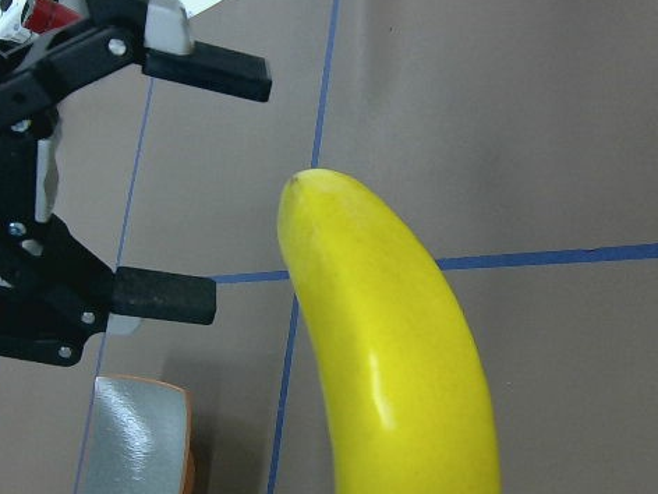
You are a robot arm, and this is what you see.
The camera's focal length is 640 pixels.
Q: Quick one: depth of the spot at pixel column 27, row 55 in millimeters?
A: About 211 mm.
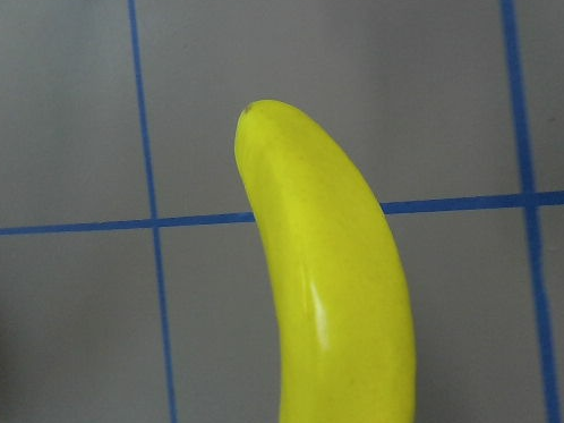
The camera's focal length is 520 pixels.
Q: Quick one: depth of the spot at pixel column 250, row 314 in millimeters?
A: About 536 mm.
